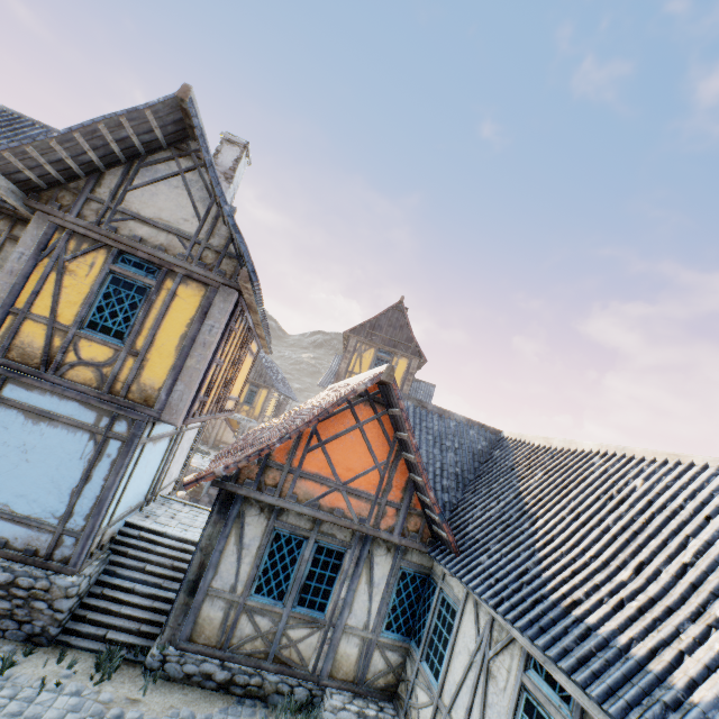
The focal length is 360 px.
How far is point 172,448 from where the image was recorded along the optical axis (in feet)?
31.7

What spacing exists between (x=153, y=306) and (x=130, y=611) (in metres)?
5.92

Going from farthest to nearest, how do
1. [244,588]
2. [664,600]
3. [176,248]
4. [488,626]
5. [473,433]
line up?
1. [473,433]
2. [176,248]
3. [244,588]
4. [488,626]
5. [664,600]

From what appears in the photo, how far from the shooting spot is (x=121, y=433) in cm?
686

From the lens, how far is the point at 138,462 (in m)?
7.52

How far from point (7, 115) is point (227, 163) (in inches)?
221

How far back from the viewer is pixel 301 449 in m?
6.80

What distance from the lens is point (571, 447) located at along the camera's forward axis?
7.82 metres

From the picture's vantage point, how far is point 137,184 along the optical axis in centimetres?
745

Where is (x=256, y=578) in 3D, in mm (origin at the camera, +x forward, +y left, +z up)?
(6859, 1961, -4169)

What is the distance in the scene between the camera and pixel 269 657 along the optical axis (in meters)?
6.71

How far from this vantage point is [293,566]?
7.02 metres

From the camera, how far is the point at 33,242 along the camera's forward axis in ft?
23.0

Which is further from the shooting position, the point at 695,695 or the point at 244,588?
the point at 244,588

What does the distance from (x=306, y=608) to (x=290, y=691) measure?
4.39ft

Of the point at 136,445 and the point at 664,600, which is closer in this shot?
the point at 664,600

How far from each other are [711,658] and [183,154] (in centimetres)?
1089

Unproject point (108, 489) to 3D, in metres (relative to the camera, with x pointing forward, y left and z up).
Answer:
(6.66, 4.65, -2.41)

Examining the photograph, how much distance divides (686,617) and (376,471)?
4.54 meters

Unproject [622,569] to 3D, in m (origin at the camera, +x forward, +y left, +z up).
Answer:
(4.58, -3.36, -2.67)

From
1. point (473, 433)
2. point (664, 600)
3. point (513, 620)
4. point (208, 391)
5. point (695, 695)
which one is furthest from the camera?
point (473, 433)

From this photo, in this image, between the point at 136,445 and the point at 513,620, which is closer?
the point at 513,620

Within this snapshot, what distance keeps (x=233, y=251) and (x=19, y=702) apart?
7.90 metres
